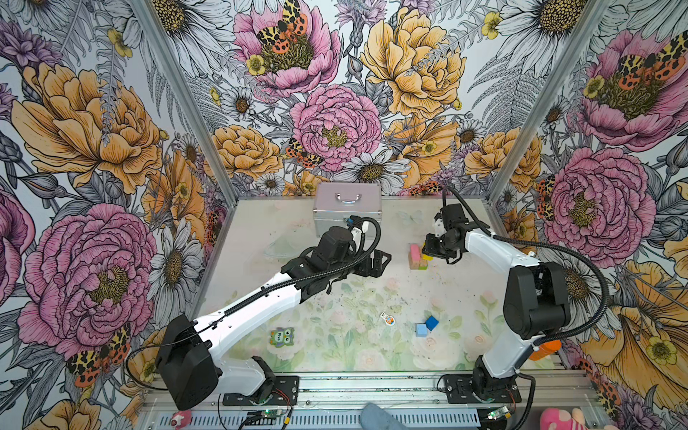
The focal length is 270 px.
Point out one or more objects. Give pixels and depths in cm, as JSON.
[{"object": "dark blue wood cube", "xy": [431, 323], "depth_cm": 86.1}, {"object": "small orange white toy", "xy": [390, 320], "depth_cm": 86.9}, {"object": "aluminium front rail", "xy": [323, 402], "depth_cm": 74.7}]
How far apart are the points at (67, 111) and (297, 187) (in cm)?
77.0
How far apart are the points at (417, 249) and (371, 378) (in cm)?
45.3
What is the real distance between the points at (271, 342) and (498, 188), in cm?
110.6
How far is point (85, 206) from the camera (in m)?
0.580
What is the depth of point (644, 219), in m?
0.630
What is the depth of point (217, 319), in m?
0.446
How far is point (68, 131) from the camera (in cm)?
54.2
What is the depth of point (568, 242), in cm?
84.8
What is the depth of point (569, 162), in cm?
84.3
